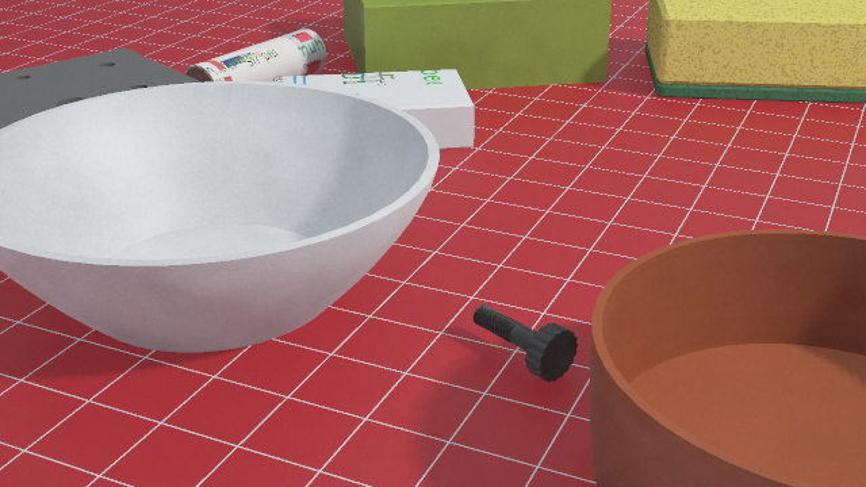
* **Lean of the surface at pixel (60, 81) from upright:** 90 degrees
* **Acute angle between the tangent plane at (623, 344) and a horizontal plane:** 86 degrees
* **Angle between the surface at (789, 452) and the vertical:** 90 degrees
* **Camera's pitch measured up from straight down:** 64 degrees
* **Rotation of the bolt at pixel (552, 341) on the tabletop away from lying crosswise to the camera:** 48 degrees
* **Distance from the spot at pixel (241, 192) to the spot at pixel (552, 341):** 13.4 cm
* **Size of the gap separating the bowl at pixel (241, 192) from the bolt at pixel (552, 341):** 2.9 cm
